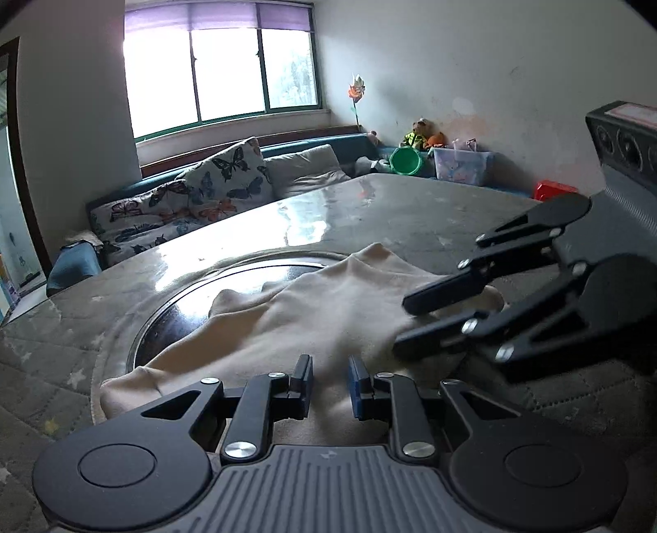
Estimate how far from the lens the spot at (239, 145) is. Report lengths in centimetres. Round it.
Around 175 cm.
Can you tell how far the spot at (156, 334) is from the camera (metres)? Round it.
0.26 m or so.
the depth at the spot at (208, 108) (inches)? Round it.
Close to 90 in.
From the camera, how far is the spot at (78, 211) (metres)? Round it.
It's 1.36 m away.
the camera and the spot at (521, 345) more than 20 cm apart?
No
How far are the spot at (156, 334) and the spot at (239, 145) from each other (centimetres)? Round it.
I'd say 182 cm.
